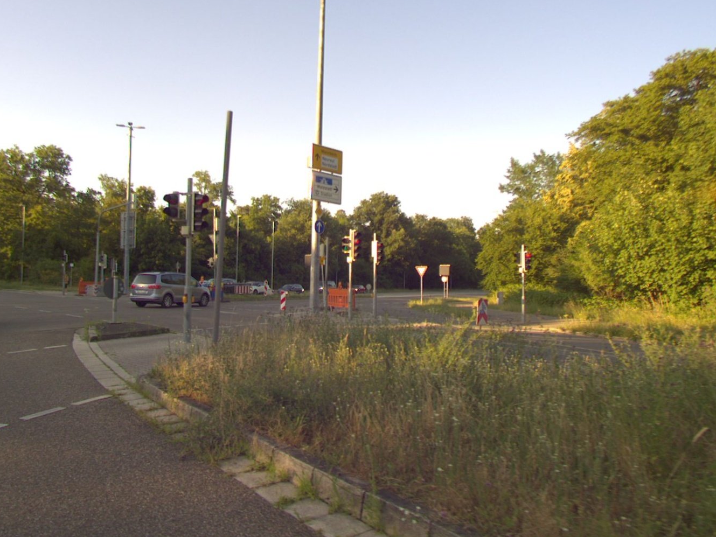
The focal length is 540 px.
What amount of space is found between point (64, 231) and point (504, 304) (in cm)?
6239

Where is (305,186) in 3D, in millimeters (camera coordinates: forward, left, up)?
(21586, 2170, 3223)

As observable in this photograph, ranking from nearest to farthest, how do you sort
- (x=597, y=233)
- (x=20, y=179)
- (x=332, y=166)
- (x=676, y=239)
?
(x=332, y=166) → (x=676, y=239) → (x=597, y=233) → (x=20, y=179)

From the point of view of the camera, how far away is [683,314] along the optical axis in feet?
81.2

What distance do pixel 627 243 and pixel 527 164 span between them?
40.6 meters

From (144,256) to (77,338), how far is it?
54.7 metres

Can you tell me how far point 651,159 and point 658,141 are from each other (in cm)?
449

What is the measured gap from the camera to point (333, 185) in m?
22.6

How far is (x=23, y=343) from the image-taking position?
419 inches

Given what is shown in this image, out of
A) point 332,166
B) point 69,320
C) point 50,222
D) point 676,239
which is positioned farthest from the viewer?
point 50,222

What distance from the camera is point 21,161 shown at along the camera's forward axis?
6848cm

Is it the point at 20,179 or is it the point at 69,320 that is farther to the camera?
the point at 20,179

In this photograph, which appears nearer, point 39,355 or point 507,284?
point 39,355

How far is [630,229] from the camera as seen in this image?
25.7m

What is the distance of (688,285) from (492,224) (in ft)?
72.2

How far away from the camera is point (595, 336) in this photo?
20161 millimetres

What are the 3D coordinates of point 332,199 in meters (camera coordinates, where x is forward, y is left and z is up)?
(22.57, 1.13, 2.82)

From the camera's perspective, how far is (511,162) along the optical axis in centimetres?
6582

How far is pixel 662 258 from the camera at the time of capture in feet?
81.8

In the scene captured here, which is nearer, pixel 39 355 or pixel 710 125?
pixel 39 355

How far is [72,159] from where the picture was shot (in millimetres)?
75410

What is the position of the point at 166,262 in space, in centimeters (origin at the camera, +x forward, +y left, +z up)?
(6513, 2401, 79)

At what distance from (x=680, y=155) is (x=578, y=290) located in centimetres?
1112
